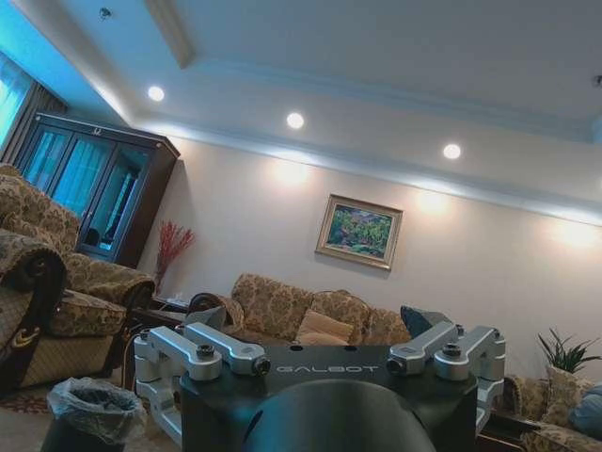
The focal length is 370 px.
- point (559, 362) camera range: 315 centimetres.
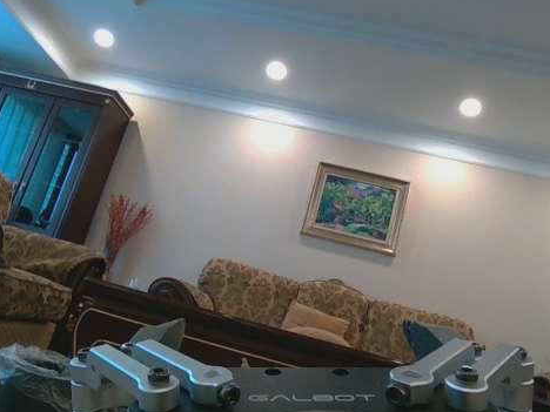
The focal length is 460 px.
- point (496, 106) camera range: 354 centimetres.
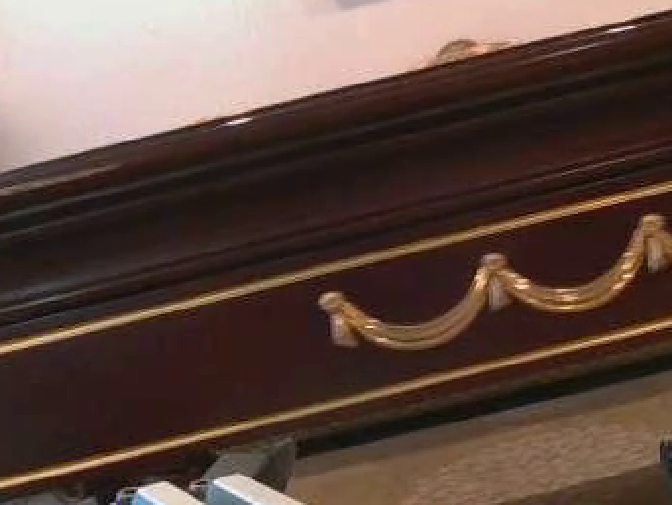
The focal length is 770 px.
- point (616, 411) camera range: 146 centimetres.
